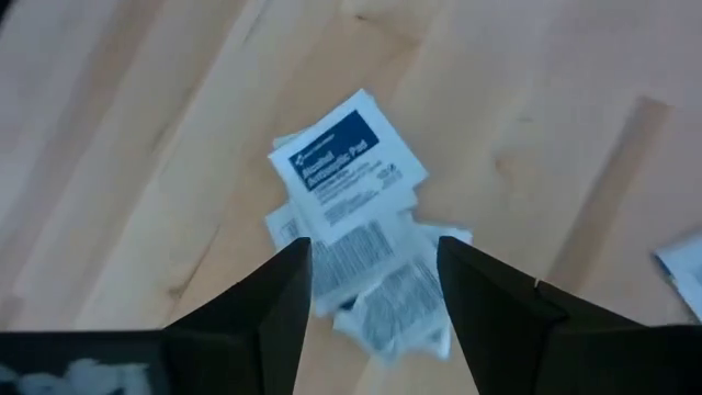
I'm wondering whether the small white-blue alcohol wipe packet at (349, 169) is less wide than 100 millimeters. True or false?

True.

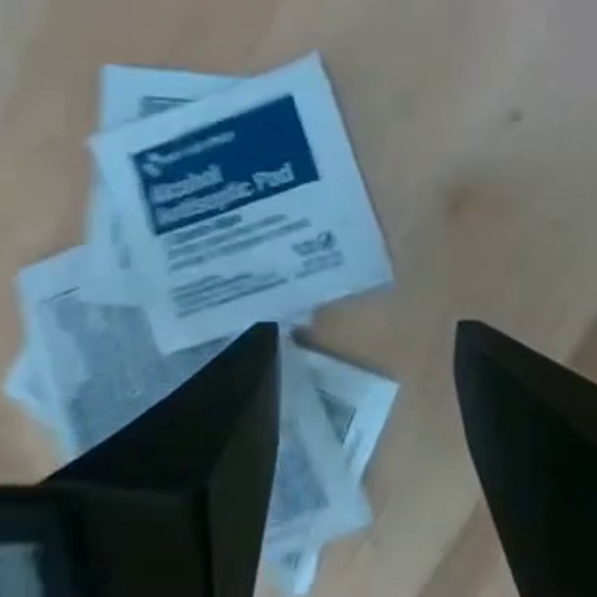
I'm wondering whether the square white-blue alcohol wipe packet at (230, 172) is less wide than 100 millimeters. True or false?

True.

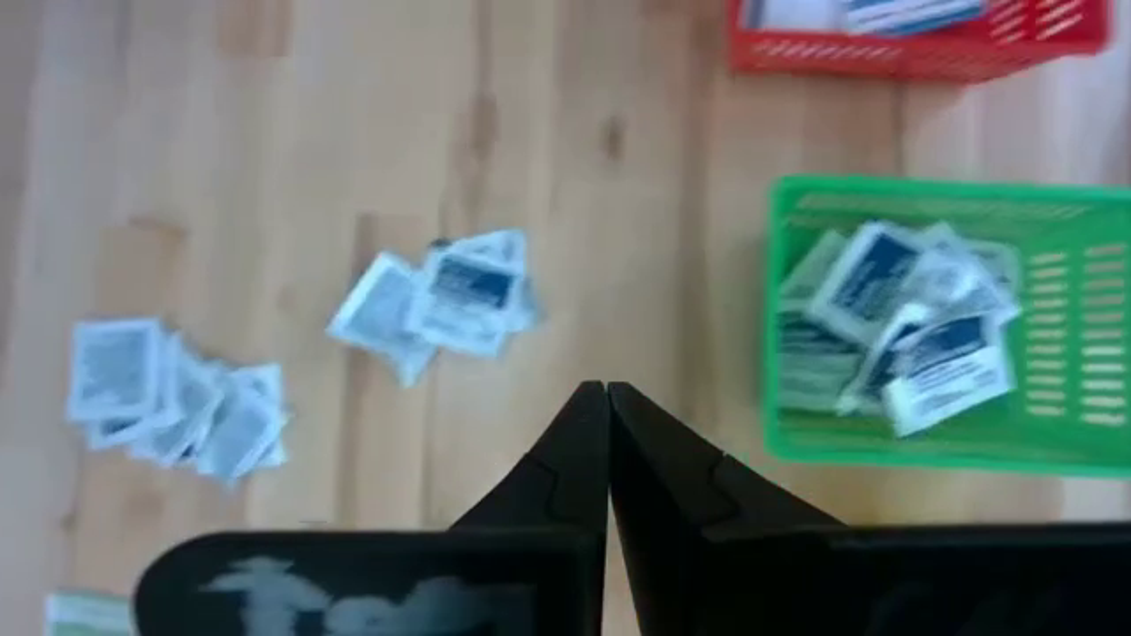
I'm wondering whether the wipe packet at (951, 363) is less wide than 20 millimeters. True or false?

False.

